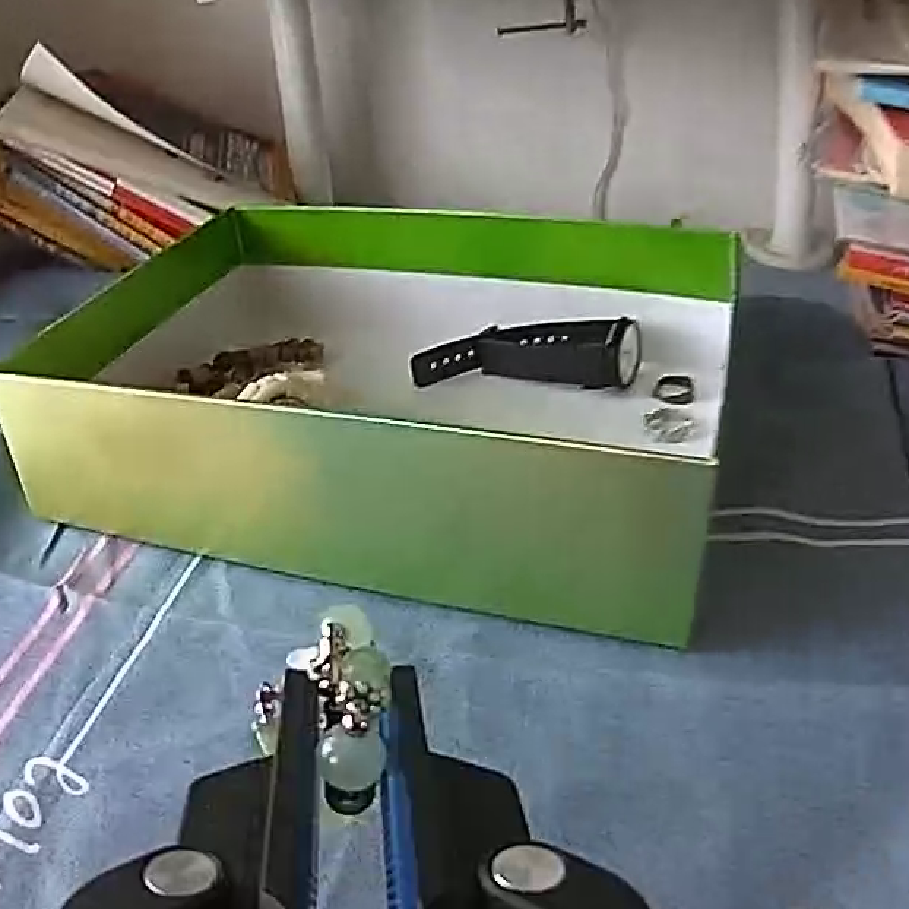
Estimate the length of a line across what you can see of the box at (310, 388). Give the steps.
Real size ~ 30.1 cm
Edge pixels: (21, 350), (715, 441)
Size in the image = sqrt((715 - 21)**2 + (441 - 350)**2) = 700 px
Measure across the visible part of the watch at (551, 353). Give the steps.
Real size ~ 10.7 cm
Edge pixels: (417, 353), (639, 353)
Size in the image = 639 - 417 = 222 px
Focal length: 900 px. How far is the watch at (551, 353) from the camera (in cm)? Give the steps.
Depth = focal length * real size / size in the image = 900 * 10.7 / 222 = 43.4 cm
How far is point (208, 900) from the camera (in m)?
0.072
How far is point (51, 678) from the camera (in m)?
0.297
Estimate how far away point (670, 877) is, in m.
0.209
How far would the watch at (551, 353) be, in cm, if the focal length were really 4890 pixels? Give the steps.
Depth = focal length * real size / size in the image = 4890 * 10.7 / 222 = 235.7 cm
